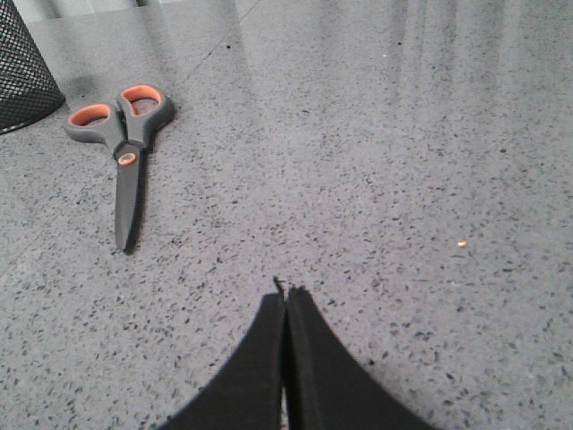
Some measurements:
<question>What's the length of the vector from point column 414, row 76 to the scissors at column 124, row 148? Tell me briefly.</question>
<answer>Roughly 212 mm.</answer>
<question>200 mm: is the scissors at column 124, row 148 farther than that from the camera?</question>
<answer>Yes.</answer>
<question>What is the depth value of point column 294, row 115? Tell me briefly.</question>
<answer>I'd estimate 311 mm.</answer>
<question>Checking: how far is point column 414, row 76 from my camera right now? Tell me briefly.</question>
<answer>Its depth is about 325 mm.</answer>
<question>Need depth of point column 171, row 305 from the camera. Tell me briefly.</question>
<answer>Close to 193 mm.</answer>
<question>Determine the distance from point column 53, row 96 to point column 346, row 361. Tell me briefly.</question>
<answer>Roughly 406 mm in a straight line.</answer>
